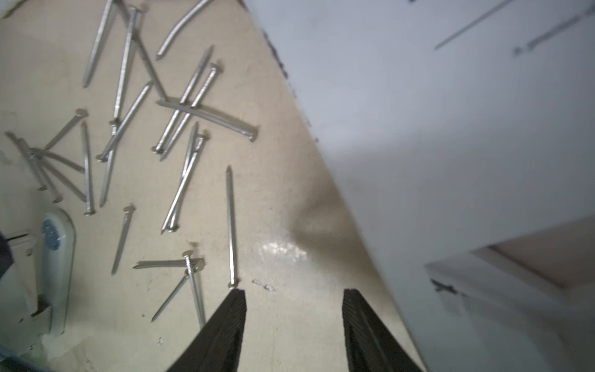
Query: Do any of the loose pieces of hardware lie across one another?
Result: Yes, several of them are crossed over each other.
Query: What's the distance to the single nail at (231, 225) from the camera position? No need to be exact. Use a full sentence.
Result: The distance from the camera to the single nail at (231, 225) is 5 inches.
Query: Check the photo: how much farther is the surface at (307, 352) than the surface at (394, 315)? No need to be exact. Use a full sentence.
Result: Depth-wise, the surface at (307, 352) exceeds the surface at (394, 315) by 1 inch.
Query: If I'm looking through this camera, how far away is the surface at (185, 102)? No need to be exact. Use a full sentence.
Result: The photo places the surface at (185, 102) at a depth of 5 inches.
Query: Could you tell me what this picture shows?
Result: Metal nails are scattered on a beige surface beside a large white object, with two dark gripper fingers at the bottom edge.
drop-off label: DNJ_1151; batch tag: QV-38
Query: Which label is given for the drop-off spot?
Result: The drop-off label is DNJ_1151.
